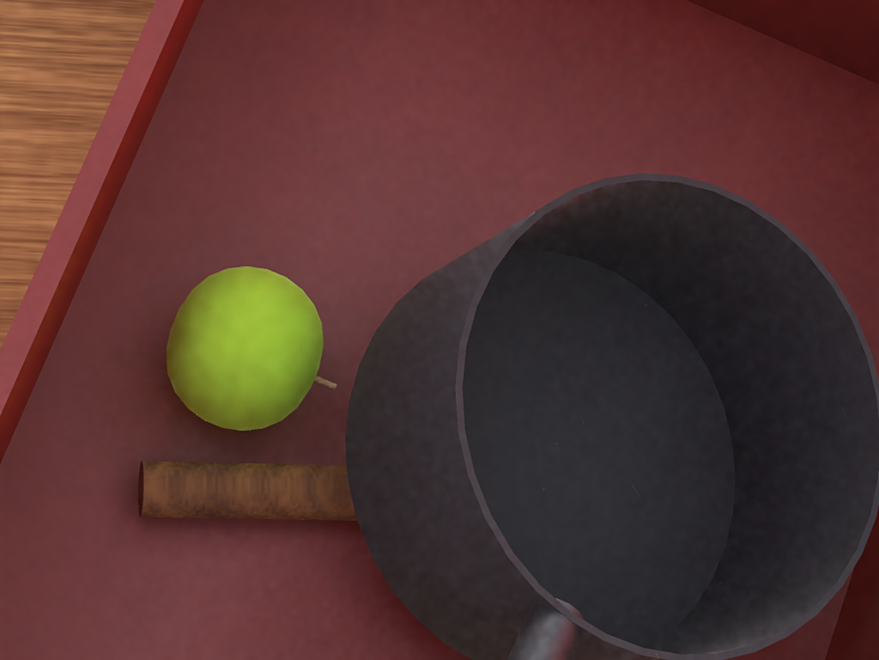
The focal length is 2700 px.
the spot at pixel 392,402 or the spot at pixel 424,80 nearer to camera spot at pixel 392,402
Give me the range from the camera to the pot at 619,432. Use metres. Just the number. 1.202
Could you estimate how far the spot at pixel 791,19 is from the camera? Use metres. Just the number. 1.296
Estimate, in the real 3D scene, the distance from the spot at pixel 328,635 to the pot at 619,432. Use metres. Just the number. 0.157
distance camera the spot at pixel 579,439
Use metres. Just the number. 1.193
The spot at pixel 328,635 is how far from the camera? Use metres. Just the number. 1.194
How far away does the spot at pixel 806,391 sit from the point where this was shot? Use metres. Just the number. 1.172
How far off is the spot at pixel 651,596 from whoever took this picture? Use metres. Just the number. 1.192
